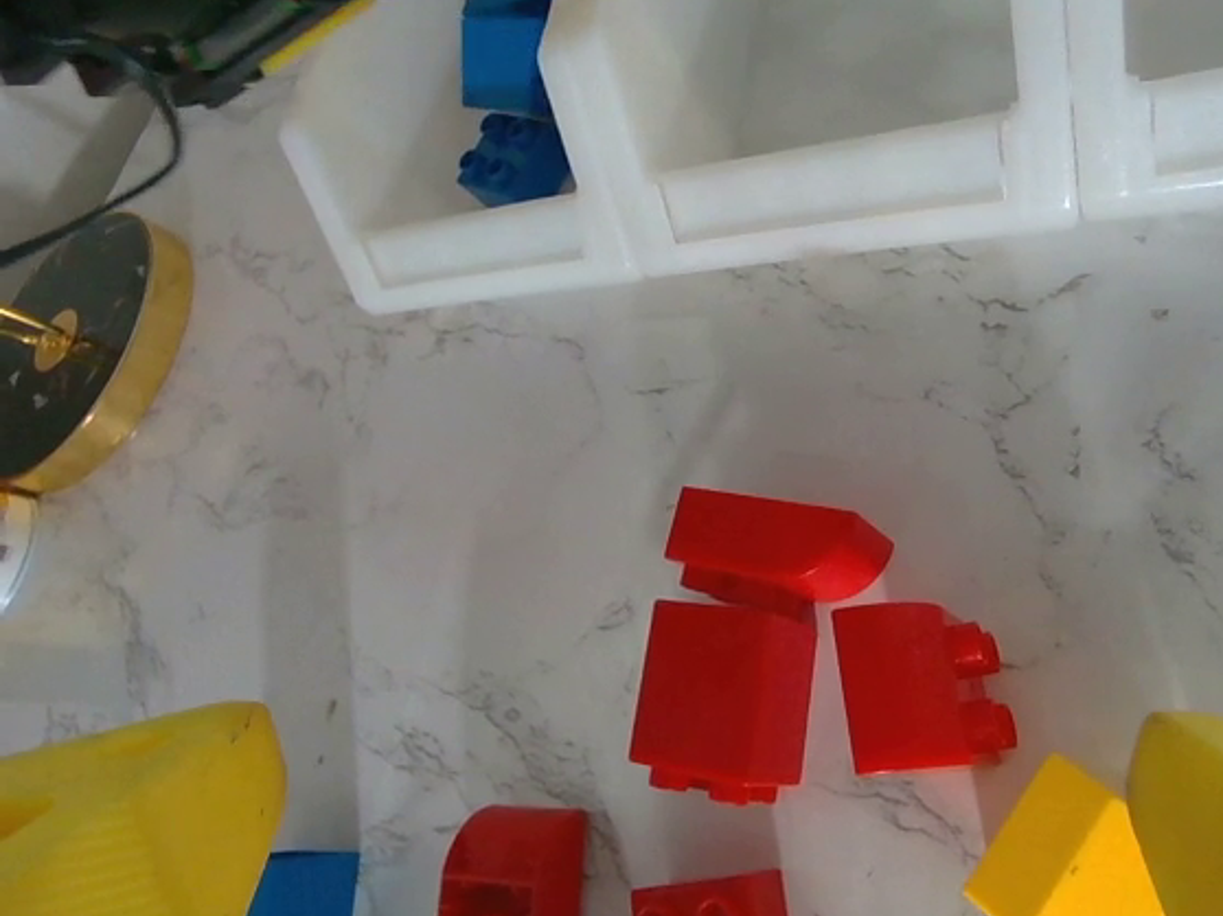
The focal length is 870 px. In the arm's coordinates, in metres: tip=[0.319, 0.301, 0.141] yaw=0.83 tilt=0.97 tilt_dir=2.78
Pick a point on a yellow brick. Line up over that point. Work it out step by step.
Yellow brick: at (1064, 875)
Going straight down, the gripper lands at: (968, 794)
Error right in the image ≈ 0.022 m
Error up in the image ≈ -0.015 m
Image right, in the arm's axes = (cos(yaw), sin(yaw)) = (cos(0.83), sin(0.83)) = (0.675, 0.738)
Image up, in the arm's axes = (-sin(yaw), cos(yaw)) = (-0.738, 0.675)
Move = error right * image right + error up * image up = 0.022 * (0.675, 0.738) + (-0.015) * (-0.738, 0.675) = (0.026, 0.006) m
Goal = tip + move = (0.319, 0.301) + (0.026, 0.006) = (0.345, 0.307) m
Distance to move = sqrt(0.026^2 + 0.006^2) = 0.027 m
Lined up before the move (within 0.02 m)? 0.027 >= 0.02, so no
